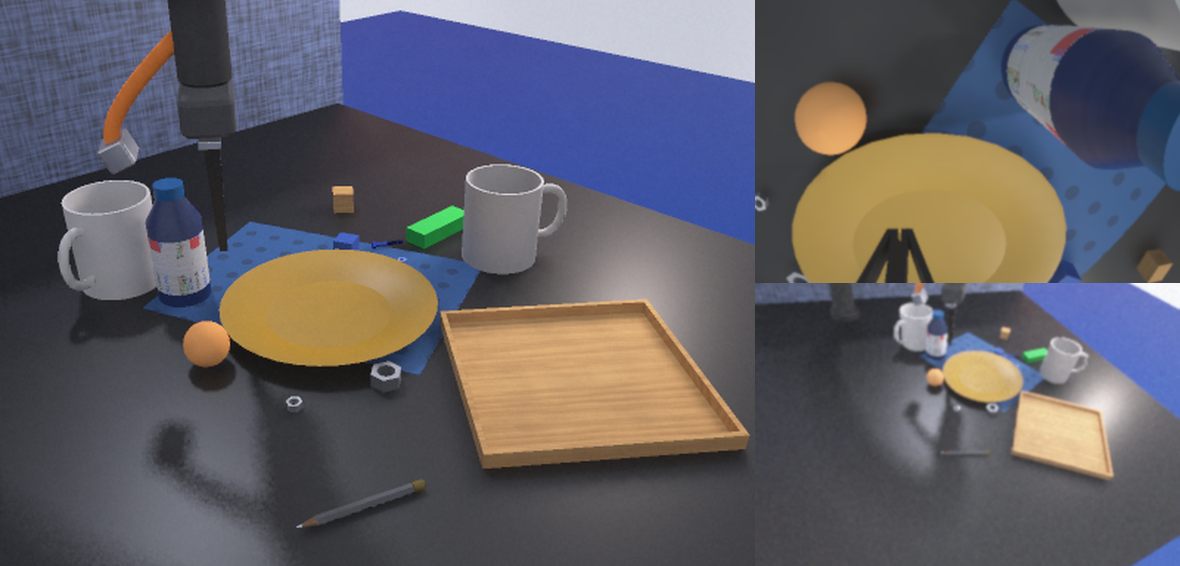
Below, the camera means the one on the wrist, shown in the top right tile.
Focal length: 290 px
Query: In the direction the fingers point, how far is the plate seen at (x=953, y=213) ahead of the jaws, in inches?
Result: 3.5 inches
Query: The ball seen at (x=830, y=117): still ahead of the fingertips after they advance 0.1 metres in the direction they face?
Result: no
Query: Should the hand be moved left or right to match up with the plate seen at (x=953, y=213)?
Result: right
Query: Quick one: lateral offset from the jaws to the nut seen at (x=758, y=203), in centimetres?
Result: left by 12.9 centimetres
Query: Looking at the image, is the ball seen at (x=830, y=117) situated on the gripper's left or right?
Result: left
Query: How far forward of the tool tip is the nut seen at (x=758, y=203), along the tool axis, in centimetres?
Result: 9.4 centimetres
